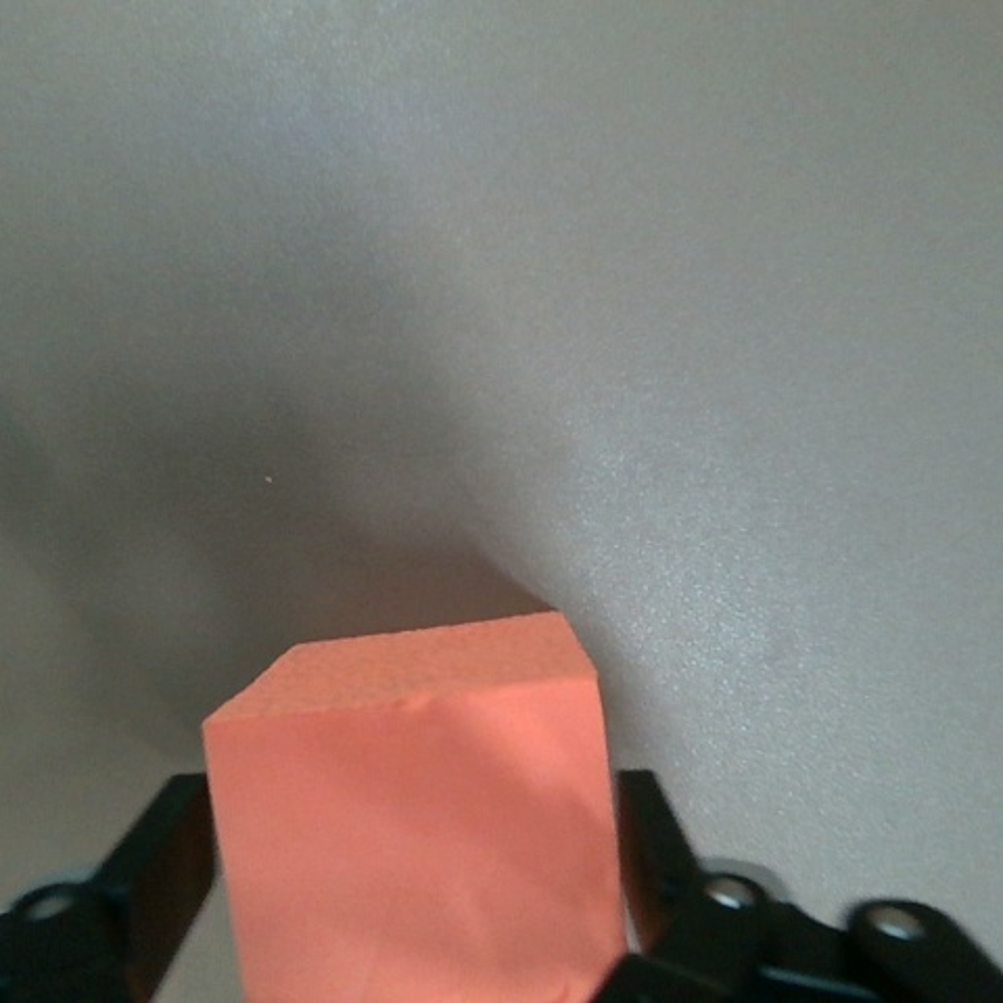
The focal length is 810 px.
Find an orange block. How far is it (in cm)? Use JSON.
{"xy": [410, 784], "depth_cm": 11.7}
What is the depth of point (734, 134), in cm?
17.1
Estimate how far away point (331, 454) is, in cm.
17.5
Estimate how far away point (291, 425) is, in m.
0.175
